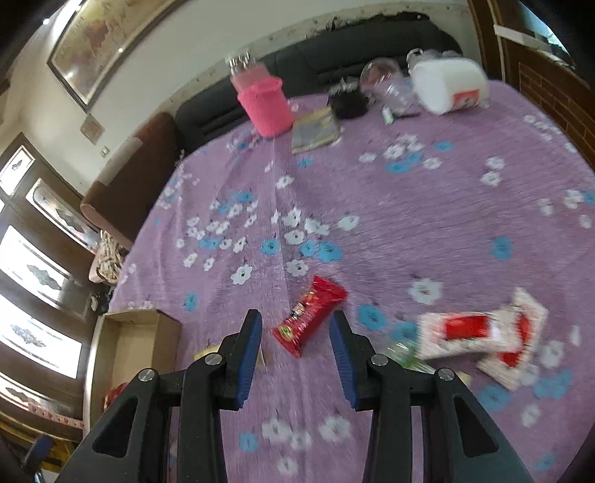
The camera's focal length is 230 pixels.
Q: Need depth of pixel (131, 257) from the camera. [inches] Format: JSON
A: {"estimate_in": 15.8}
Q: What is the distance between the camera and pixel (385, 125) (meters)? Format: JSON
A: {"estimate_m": 0.277}
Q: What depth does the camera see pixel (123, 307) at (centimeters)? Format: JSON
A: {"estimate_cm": 32.9}
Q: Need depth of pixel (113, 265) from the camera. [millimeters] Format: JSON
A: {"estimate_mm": 1415}
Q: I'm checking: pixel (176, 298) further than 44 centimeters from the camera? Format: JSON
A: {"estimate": false}
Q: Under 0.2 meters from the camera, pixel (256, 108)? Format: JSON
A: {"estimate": false}
